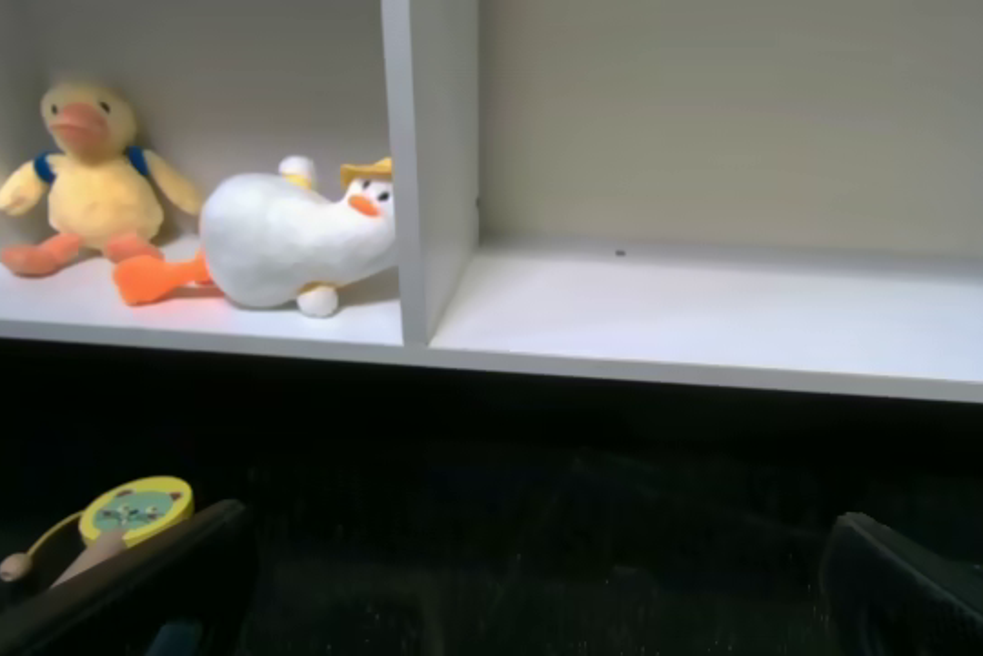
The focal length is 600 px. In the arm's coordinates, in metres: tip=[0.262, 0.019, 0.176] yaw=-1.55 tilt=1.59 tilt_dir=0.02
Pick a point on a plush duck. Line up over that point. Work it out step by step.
Plush duck: at (88, 174)
Going straight down, the gripper lands: below the image
Error right in the image ≈ -0.297 m
Error up in the image ≈ 0.306 m
Image right, in the arm's axes = (cos(yaw), sin(yaw)) = (cos(-1.55), sin(-1.55)) = (0.021, -1.000)
Image up, in the arm's axes = (-sin(yaw), cos(yaw)) = (1.000, 0.021)
Move = error right · image right + error up · image up = -0.297 · (0.021, -1.000) + 0.306 · (1.000, 0.021) = (0.300, 0.303) m
Goal = tip + move = (0.262, 0.019) + (0.300, 0.303) = (0.562, 0.322) m
Distance to move = √(0.300² + 0.303²) = 0.426 m
Already lined up (within 0.02 m)? 0.426 ≥ 0.02, so no
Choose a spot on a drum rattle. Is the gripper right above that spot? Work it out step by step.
Drum rattle: at (119, 516)
Going straight down, the gripper lands: below the image
Error right in the image ≈ -0.215 m
Error up in the image ≈ 0.147 m
Image right, in the arm's axes = (cos(yaw), sin(yaw)) = (cos(-1.55), sin(-1.55)) = (0.021, -1.000)
Image up, in the arm's axes = (-sin(yaw), cos(yaw)) = (1.000, 0.021)
Move = error right · image right + error up · image up = -0.215 · (0.021, -1.000) + 0.147 · (1.000, 0.021) = (0.142, 0.218) m
Goal = tip + move = (0.262, 0.019) + (0.142, 0.218) = (0.404, 0.237) m
Distance to move = √(0.142² + 0.218²) = 0.260 m
Lined up (within 0.02 m)? 0.260 ≥ 0.02, so no
